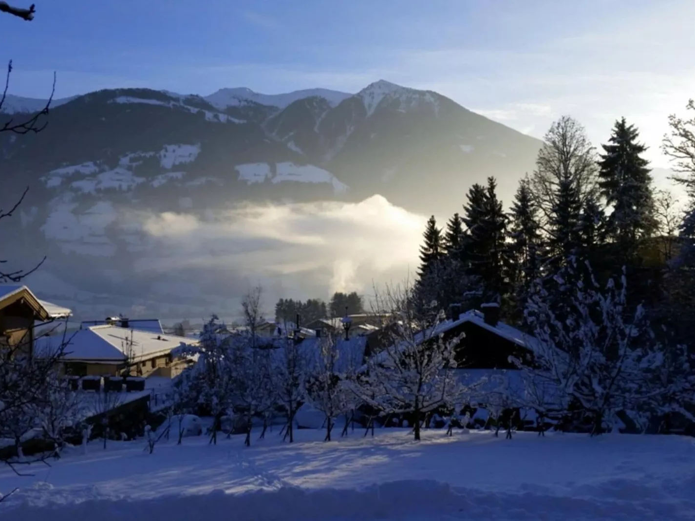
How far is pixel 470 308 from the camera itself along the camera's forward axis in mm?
38048

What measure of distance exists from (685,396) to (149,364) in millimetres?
38013

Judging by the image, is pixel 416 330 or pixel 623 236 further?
pixel 623 236

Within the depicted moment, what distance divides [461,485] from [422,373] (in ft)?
23.6

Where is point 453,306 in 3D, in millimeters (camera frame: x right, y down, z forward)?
(4522, 1949, 27351)

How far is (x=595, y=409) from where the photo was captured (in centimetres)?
1579

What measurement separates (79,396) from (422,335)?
13.1 metres

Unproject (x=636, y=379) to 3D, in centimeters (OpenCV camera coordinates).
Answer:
(709, 292, 1566)

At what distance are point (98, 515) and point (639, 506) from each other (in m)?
7.36

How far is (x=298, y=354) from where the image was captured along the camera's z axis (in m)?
20.4

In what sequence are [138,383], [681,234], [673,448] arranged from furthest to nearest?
1. [138,383]
2. [681,234]
3. [673,448]

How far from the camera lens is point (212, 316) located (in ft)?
92.1

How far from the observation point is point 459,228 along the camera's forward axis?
171ft

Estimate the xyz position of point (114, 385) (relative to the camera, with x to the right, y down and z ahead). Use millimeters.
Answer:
(-11436, 6163, 31444)

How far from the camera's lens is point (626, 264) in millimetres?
34877

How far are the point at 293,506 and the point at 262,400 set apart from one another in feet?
39.4

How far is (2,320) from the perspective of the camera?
26.4 meters

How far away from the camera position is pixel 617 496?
29.5 ft

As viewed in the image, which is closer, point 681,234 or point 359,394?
point 359,394

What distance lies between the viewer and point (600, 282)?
33.3m

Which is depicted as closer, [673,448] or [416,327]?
[673,448]

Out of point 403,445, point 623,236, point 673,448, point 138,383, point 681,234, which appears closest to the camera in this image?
point 673,448

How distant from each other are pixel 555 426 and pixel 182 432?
12252mm
